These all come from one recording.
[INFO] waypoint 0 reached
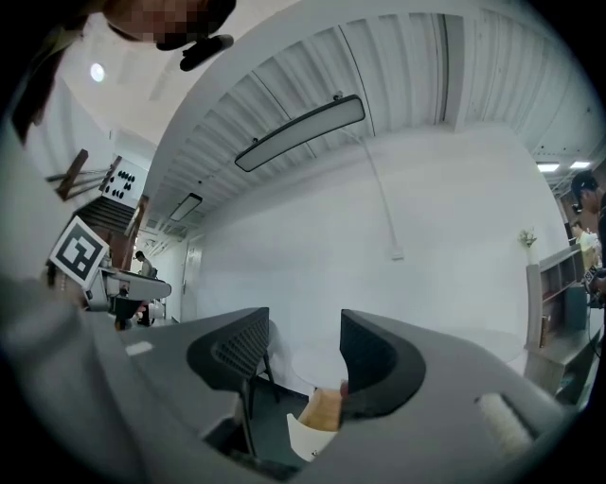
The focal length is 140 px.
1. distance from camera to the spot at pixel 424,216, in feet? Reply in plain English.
The range from the camera to the spot at pixel 424,216 is 2.9ft.
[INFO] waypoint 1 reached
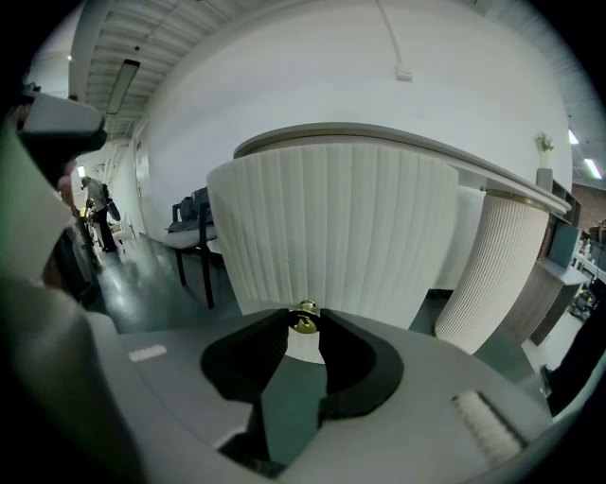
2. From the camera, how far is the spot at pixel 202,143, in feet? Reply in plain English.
From where the picture was taken, the spot at pixel 202,143 is about 3.0ft away.
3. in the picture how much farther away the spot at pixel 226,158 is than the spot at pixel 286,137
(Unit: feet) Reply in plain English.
The depth gap between the spot at pixel 286,137 and the farther spot at pixel 226,158 is 2.4ft.
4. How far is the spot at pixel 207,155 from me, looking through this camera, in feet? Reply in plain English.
Along the camera's viewing axis, the spot at pixel 207,155 is 3.1ft out.
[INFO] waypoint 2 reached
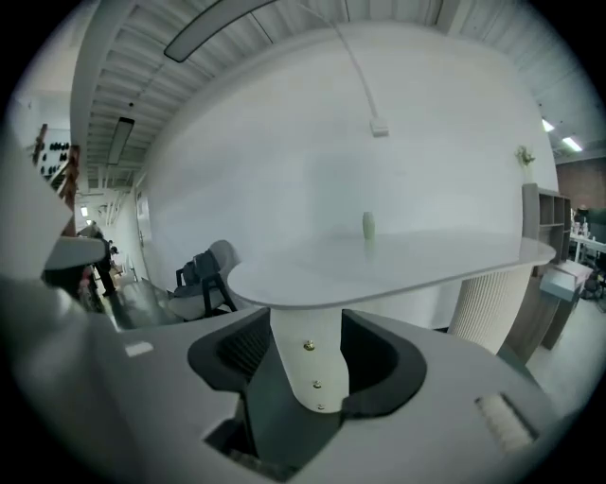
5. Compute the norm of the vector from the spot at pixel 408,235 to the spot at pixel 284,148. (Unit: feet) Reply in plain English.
Taking depth into account, the spot at pixel 408,235 and the spot at pixel 284,148 are 2.9ft apart.
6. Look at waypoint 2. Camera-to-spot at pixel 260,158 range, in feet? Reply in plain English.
The camera is separated from the spot at pixel 260,158 by 2.8ft.
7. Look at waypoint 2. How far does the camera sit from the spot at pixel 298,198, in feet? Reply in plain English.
Relative to the camera, the spot at pixel 298,198 sits at a depth of 2.7ft.
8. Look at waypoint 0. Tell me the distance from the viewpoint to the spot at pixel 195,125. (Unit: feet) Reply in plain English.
The picture puts the spot at pixel 195,125 at a depth of 3.1ft.
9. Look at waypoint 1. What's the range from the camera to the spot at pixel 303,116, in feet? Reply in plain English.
Looking through the camera, the spot at pixel 303,116 is about 2.1ft away.
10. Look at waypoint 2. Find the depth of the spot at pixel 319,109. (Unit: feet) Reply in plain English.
Seen from the camera, the spot at pixel 319,109 lies at a depth of 2.2ft.
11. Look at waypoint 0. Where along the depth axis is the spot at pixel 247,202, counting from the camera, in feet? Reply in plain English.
In camera coordinates, the spot at pixel 247,202 has a depth of 6.6ft.
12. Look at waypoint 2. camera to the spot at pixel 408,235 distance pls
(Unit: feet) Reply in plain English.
The camera sees the spot at pixel 408,235 at a depth of 2.1ft.
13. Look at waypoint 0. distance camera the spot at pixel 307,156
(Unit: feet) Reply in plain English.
The depth of the spot at pixel 307,156 is 5.2ft.
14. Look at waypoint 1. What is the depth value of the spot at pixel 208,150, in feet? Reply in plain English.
In camera coordinates, the spot at pixel 208,150 has a depth of 3.0ft.
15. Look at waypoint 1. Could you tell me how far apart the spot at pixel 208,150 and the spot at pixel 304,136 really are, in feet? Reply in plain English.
A straight line from the spot at pixel 208,150 to the spot at pixel 304,136 would be 4.0ft long.
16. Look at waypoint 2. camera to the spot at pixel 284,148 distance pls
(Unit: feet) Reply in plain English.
Along the camera's viewing axis, the spot at pixel 284,148 is 2.6ft out.
